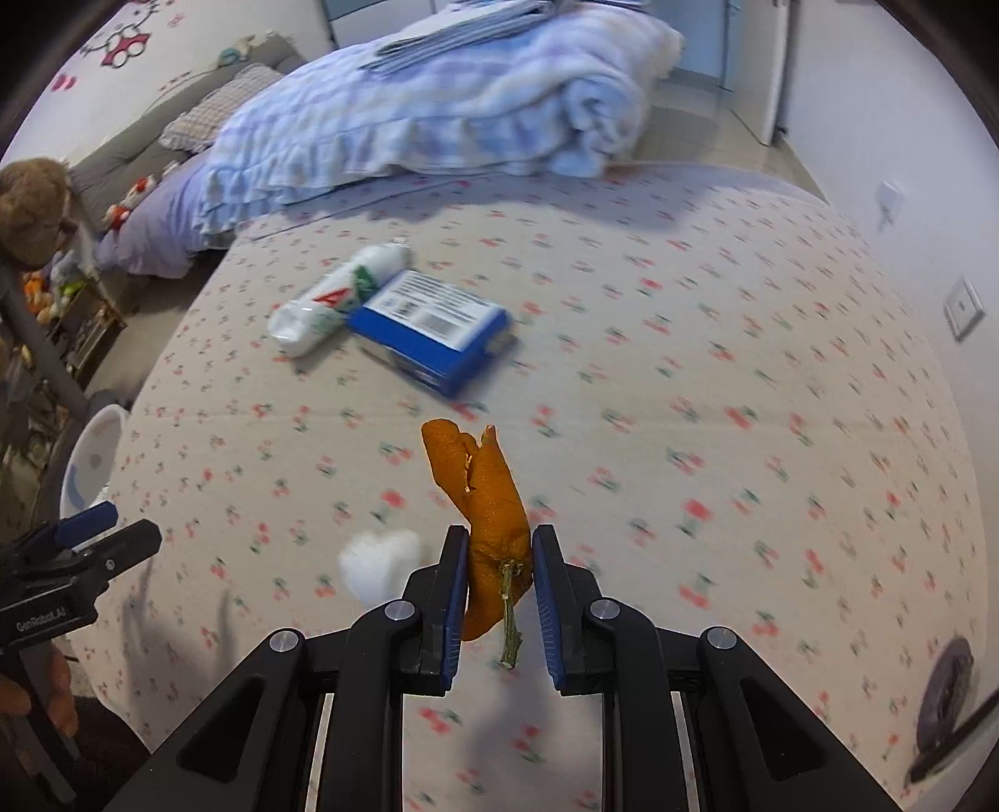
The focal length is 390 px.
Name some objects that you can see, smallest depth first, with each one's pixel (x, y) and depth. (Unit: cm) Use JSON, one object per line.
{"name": "white cotton ball", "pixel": [376, 570], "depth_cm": 15.4}
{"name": "blue box", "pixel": [437, 334], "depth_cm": 20.6}
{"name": "white tube", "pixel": [301, 323], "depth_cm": 22.5}

